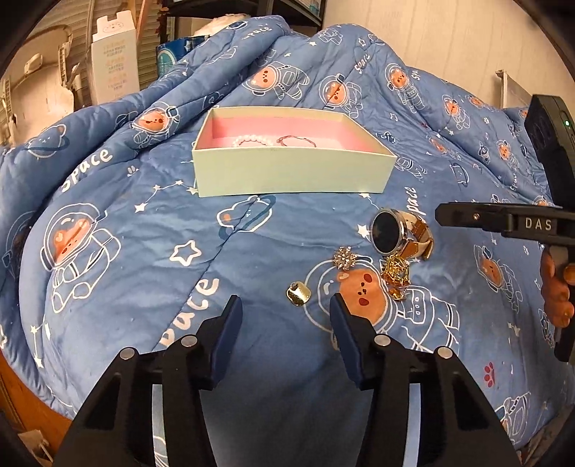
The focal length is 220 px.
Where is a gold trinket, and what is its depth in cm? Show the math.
Pixel: (298, 292)
Edge pixels: (290, 285), (306, 302)
Apparent size = √((306 - 290)² + (302 - 285)²) = 23 px
Real size ≈ 1.5 cm
Depth = focal length · real size / apparent size = 220 · 1.5 / 23 = 14.3 cm
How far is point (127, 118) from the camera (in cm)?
21.1
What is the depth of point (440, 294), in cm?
14.4
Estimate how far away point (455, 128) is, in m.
0.40
